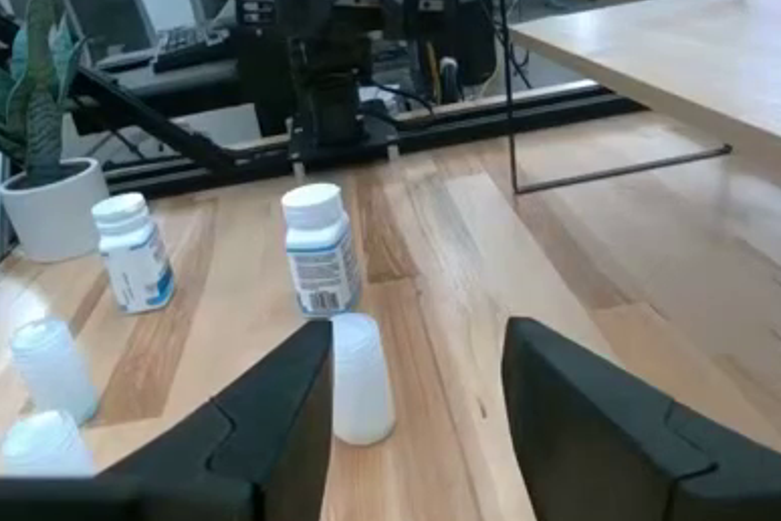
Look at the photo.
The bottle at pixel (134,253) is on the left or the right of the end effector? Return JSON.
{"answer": "left"}

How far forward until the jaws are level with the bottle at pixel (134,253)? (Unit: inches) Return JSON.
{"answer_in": 14.1}

